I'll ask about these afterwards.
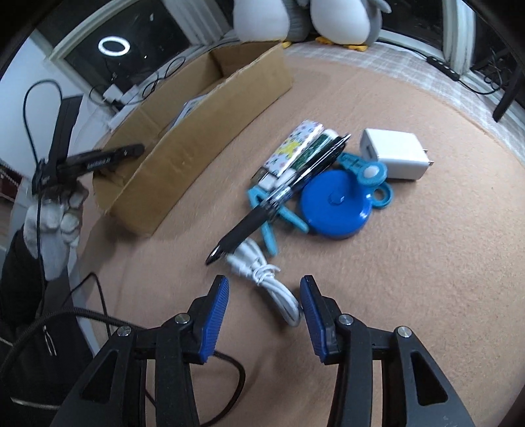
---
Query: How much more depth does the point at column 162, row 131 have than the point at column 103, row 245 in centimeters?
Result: Measured from the camera, the point at column 162, row 131 sits behind the point at column 103, row 245 by 4.0 centimeters.
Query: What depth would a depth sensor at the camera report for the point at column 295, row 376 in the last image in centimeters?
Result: The scene depth at the point at column 295, row 376 in the last image is 10.7 centimeters.
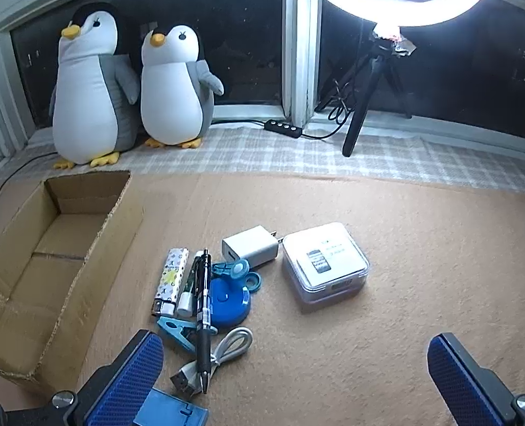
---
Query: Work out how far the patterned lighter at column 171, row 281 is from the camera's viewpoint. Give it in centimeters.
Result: Seen from the camera, the patterned lighter at column 171, row 281 lies at a depth of 29.9 centimeters.
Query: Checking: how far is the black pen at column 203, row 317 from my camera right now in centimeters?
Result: Along the camera's viewing axis, the black pen at column 203, row 317 is 25.0 centimeters out.
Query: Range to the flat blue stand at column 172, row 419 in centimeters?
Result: The scene depth at the flat blue stand at column 172, row 419 is 20.2 centimeters.
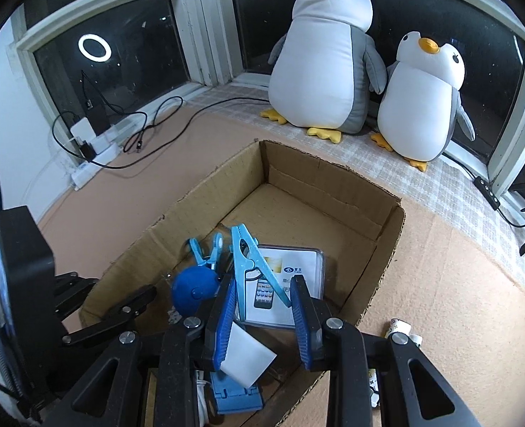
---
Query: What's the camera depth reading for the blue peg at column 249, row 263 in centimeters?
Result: The blue peg at column 249, row 263 lies at roughly 12.2 centimeters from the camera.
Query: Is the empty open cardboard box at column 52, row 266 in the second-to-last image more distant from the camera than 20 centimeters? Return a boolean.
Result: True
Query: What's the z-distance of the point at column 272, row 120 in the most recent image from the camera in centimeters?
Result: Relative to the camera, the point at column 272, row 120 in the most recent image sits at a depth of 37.5 centimeters.
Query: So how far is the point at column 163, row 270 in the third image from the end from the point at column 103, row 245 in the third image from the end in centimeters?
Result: The Euclidean distance from the point at column 163, row 270 in the third image from the end to the point at column 103, row 245 in the third image from the end measures 15.1 centimeters.
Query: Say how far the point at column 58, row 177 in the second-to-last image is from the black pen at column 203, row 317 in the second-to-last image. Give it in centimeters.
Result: The point at column 58, row 177 in the second-to-last image and the black pen at column 203, row 317 in the second-to-last image sit about 30.0 centimeters from each other.
